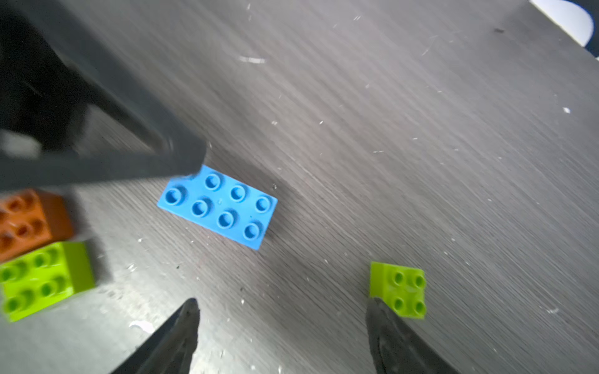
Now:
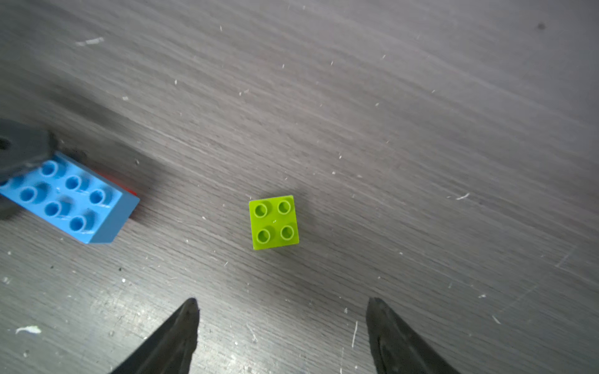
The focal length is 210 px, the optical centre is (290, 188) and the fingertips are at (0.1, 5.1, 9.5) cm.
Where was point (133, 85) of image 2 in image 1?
[283, 113]
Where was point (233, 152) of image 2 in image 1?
[361, 204]
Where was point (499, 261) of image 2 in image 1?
out of view
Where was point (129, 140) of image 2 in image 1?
[271, 163]
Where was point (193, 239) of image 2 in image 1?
[313, 279]
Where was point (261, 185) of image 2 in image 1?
[383, 247]
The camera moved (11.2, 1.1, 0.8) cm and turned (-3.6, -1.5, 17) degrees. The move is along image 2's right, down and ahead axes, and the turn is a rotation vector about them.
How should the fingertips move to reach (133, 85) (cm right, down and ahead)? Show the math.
Same point in image 1: (283, 113)
Lens distortion: small
Corrected for the turn = (283, 113) rotated by (3.6, 1.5, -17) degrees = (264, 103)
Parallax in x = 264 - 133 = 131 px
Pixels from centre = 264 - 290 = -26 px
Depth = (focal length * move right - pixels from centre * move ahead) / parallax = (210 * 11.2 - (-26) * 0.8) / 131 = (2352 - (-20.8)) / 131 = 2372.8 / 131 = 18.1 cm
Right of the camera ≈ -13.6 cm
Down from the camera ≈ -8.3 cm
From the fingertips = (right, down, depth) - fingertips = (-13.6, -8.3, 18.1) - (0.1, 5.1, 9.5) = (-13.7, -13.4, 8.6) cm
Between the fingers? no
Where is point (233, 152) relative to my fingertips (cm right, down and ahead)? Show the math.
Same point in image 1: (361, 204)
Lens distortion: small
Corrected for the turn = (361, 204) rotated by (3.6, 1.5, -17) degrees = (367, 169)
Parallax in x = 367 - 233 = 134 px
Pixels from centre = 367 - 290 = 77 px
Depth = (focal length * move right - pixels from centre * move ahead) / parallax = (210 * 11.2 - 77 * 0.8) / 134 = (2352 - 61.6) / 134 = 2290.4 / 134 = 17.1 cm
Right of the camera = (x - centre x) * depth / focal length = (233 - 290) * 17.1 / 210 = -4.6 cm
Down from the camera = (y - centre y) * depth / focal length = (152 - 188) * 17.1 / 210 = -2.9 cm
From the fingertips = (right, down, depth) - fingertips = (-4.6, -2.9, 17.1) - (0.1, 5.1, 9.5) = (-4.7, -8.0, 7.6) cm
Between the fingers? no
